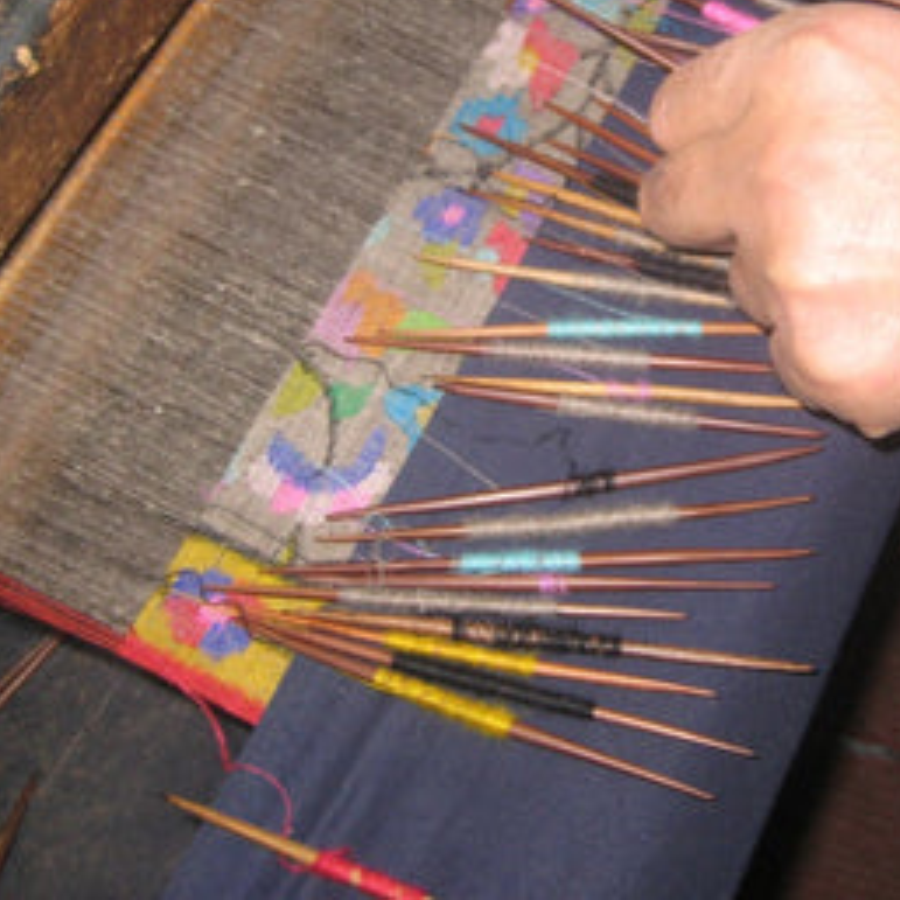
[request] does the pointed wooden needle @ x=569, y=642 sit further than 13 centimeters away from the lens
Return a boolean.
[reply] True
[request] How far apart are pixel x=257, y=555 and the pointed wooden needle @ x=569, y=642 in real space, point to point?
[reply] Roughly 6.3 centimeters.
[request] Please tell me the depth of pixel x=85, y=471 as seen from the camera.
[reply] Roughly 30.6 centimeters.
